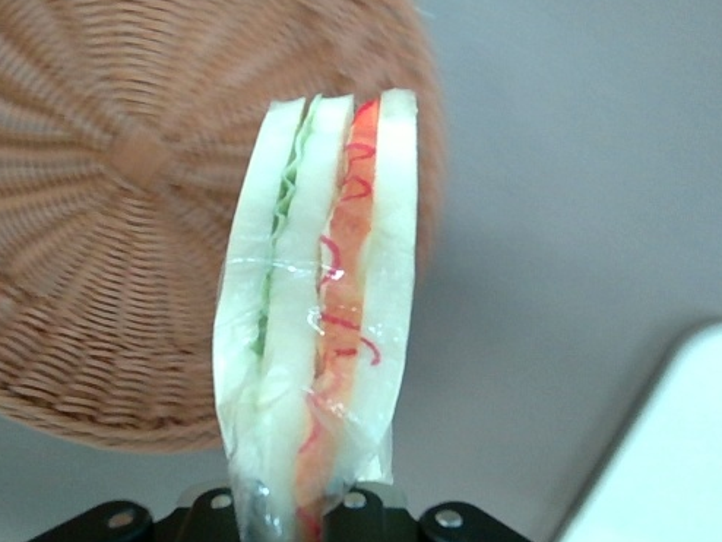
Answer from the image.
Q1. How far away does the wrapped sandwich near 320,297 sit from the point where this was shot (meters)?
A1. Somewhere near 0.147 m.

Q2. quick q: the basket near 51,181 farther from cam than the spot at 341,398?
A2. yep

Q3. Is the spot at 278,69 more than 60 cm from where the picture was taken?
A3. nope

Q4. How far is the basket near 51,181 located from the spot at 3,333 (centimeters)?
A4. They're about 8.6 cm apart.

